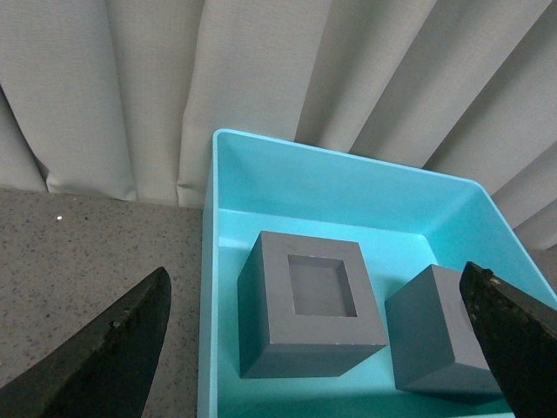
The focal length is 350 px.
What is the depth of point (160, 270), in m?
0.10
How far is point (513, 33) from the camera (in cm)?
29.6
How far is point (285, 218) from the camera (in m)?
0.41
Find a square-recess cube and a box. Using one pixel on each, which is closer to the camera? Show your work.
Square-recess cube: pixel (310, 322), depth ≈ 23.4 cm
Box: pixel (412, 219), depth ≈ 44.6 cm
Depths: 23.4 < 44.6
Answer: square-recess cube
